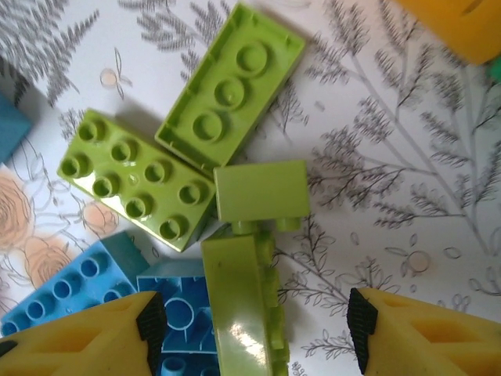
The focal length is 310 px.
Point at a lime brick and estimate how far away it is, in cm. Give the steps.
Position in the image: (136, 178)
Edges: (118, 211), (158, 148)
Size in pixels = √((158 - 118)² + (211 - 148)²) = 75 px
Real size ≈ 3.1 cm
Depth = focal length × real size / size in pixels = 310 × 3.1 / 75 = 12.8 cm
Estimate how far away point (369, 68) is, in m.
0.126
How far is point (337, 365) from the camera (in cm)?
13.5
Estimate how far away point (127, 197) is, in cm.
12.4
